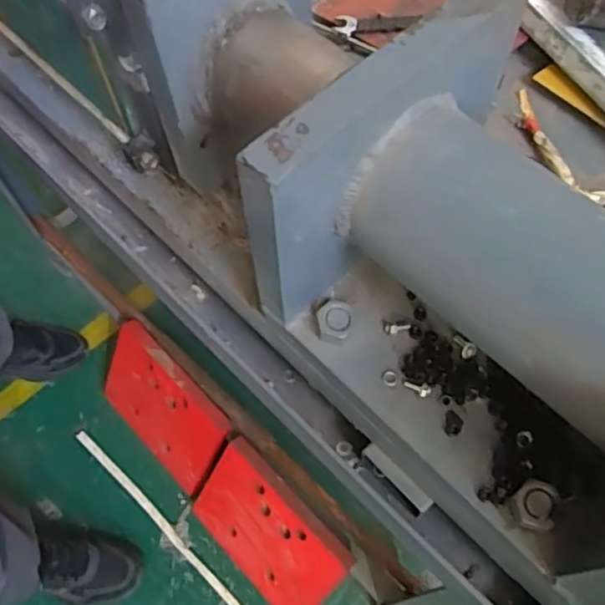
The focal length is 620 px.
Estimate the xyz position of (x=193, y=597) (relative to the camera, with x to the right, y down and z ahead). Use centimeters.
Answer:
(-18.7, 50.7, 106.6)

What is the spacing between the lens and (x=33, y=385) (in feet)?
4.062

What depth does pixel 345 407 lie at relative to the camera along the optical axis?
44.7 cm

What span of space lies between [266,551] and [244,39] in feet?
2.772

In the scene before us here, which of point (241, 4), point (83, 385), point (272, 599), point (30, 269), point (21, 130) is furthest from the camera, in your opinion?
point (30, 269)

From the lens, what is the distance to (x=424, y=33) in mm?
325

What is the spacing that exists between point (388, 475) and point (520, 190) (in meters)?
0.231

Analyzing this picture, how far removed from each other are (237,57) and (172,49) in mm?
40

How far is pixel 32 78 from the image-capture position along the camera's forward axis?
0.584 meters

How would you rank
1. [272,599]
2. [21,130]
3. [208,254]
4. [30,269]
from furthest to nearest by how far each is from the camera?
1. [30,269]
2. [272,599]
3. [21,130]
4. [208,254]

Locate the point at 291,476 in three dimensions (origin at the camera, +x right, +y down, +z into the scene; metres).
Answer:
(-0.018, 0.280, 0.996)

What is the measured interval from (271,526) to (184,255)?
0.624m

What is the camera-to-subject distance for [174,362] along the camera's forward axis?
3.551 feet

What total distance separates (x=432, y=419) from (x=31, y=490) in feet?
3.314

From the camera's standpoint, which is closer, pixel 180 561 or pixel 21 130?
pixel 21 130

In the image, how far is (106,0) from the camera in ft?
1.208

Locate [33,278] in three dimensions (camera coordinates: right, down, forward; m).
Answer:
(-0.592, -0.052, 1.364)

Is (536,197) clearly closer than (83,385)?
Yes

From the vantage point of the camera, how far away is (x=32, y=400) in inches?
48.45

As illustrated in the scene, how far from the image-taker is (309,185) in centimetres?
31.4

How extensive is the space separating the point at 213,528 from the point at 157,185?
0.760 m

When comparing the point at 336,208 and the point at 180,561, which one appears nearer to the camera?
the point at 336,208

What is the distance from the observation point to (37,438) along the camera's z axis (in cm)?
120.2
